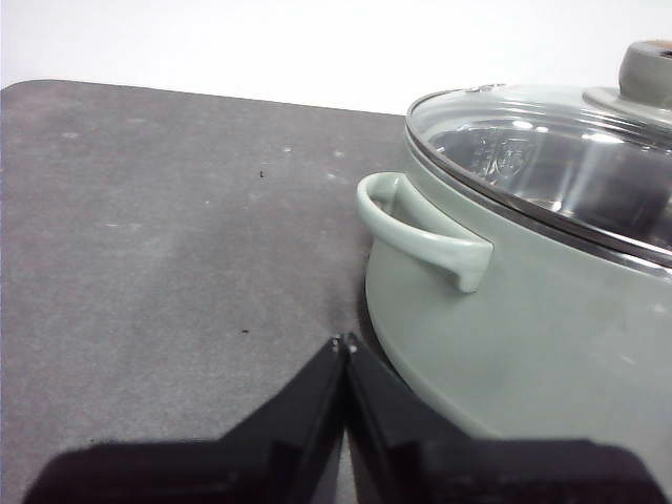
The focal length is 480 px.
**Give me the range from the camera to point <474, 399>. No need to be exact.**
23cm

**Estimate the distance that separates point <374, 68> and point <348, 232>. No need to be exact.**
41cm

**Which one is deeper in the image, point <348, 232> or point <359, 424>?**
Point <348, 232>

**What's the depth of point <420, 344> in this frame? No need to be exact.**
25cm

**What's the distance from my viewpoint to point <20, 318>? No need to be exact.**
29cm

